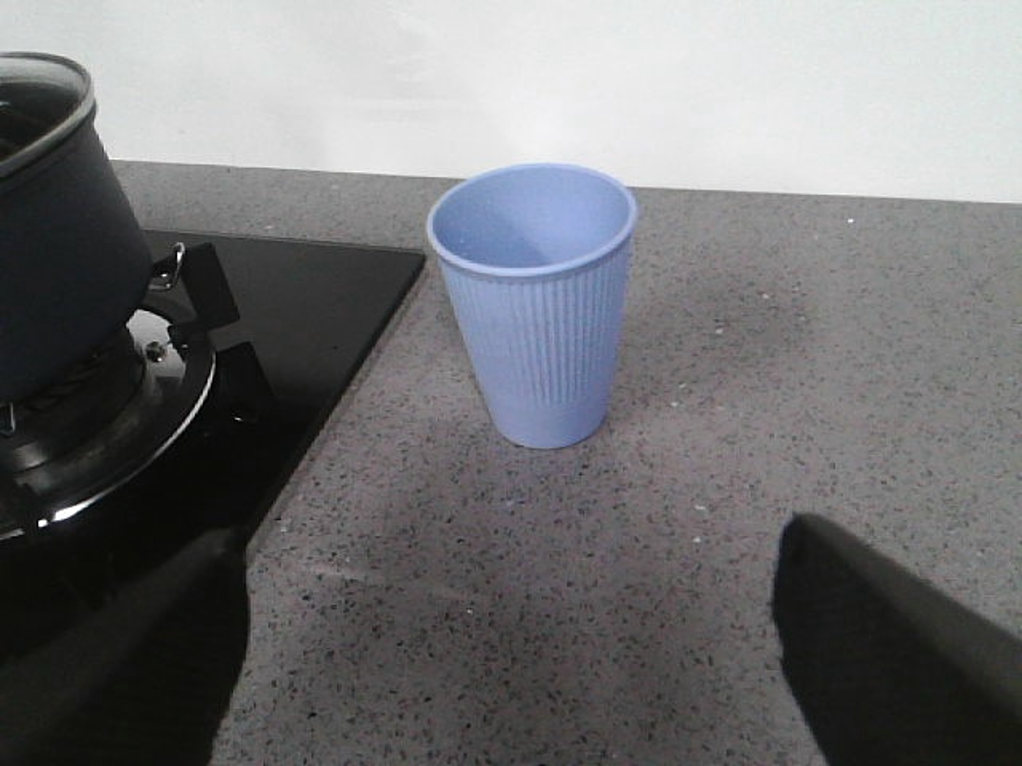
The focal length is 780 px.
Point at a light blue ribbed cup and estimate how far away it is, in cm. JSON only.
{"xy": [530, 240], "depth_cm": 34.6}
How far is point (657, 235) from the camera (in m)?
0.48
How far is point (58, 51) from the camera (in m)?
0.57
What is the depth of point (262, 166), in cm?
59.6
